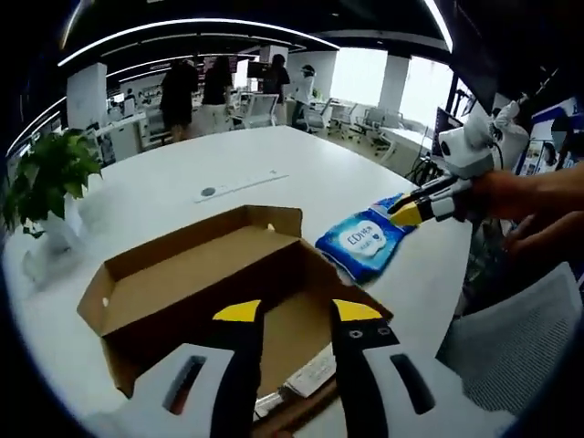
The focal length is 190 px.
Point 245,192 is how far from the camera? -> about 484 mm
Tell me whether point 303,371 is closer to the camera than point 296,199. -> yep
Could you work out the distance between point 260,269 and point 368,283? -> about 195 mm
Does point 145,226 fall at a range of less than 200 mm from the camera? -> nope
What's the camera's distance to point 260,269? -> about 223 mm
